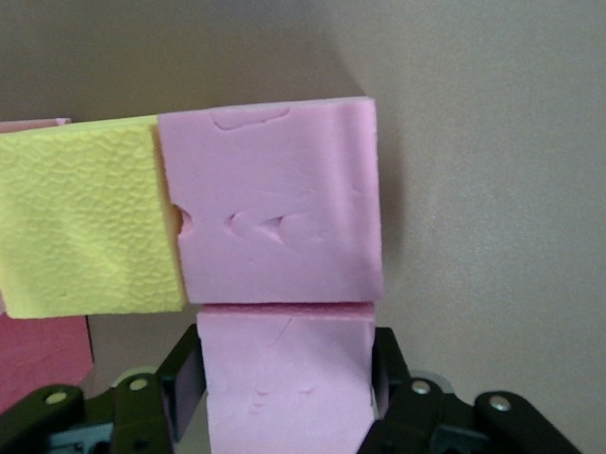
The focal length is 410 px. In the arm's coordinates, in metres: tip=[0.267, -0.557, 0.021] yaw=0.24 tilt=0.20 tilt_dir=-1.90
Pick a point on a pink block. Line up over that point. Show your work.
Pink block: at (283, 388)
Spot straight below the gripper: (291, 359)
Offset right in the picture ≈ 0.002 m
Offset up in the picture ≈ 0.008 m (measured in the arm's xy plane; from this camera angle, the point appears below the landing spot)
Picture right, in the arm's axes = (cos(yaw), sin(yaw)) = (cos(0.24), sin(0.24)) = (0.971, 0.238)
Picture up, in the arm's axes = (-sin(yaw), cos(yaw)) = (-0.238, 0.971)
Move = offset right × picture right + offset up × picture up = 0.002 × (0.971, 0.238) + 0.008 × (-0.238, 0.971) = (0.000, 0.008) m
Target = tip + move = (0.267, -0.557) + (0.000, 0.008) = (0.267, -0.549) m
Distance to move = √(0.000² + 0.008²) = 0.008 m
Lined up before the move (within 0.02 m)? 0.008 < 0.02, so yes
